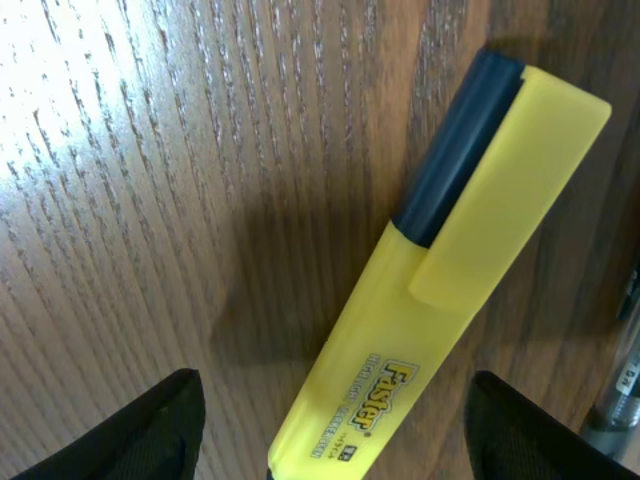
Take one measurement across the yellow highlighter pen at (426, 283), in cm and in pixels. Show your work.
True span ≈ 2.3 cm
Opposite edges: (372, 254), (476, 310)
Span in pixels = √((476 - 372)² + (310 - 254)²) = 118 px
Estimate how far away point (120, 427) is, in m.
0.067
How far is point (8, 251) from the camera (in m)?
0.086
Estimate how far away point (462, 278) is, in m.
0.080
